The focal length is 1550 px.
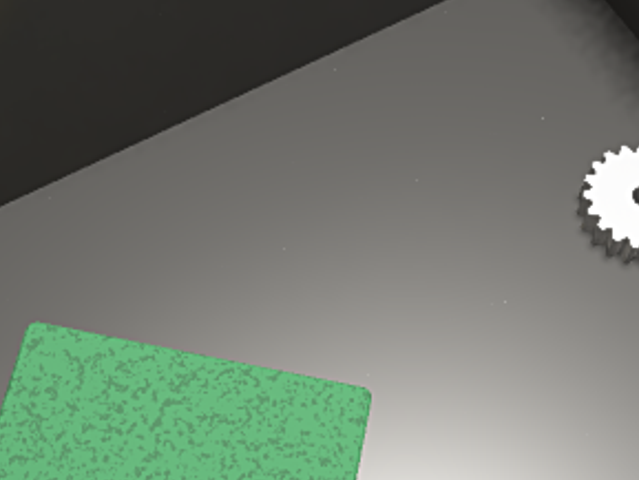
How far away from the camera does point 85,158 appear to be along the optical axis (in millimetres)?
542

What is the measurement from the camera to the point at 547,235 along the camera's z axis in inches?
21.48

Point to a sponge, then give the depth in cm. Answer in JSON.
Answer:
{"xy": [171, 478], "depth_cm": 45.9}

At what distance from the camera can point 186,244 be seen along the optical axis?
0.535 metres

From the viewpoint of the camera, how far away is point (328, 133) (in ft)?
1.840

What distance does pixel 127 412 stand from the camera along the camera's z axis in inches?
18.44

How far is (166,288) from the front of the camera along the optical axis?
0.526 m

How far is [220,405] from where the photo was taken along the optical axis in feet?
1.546
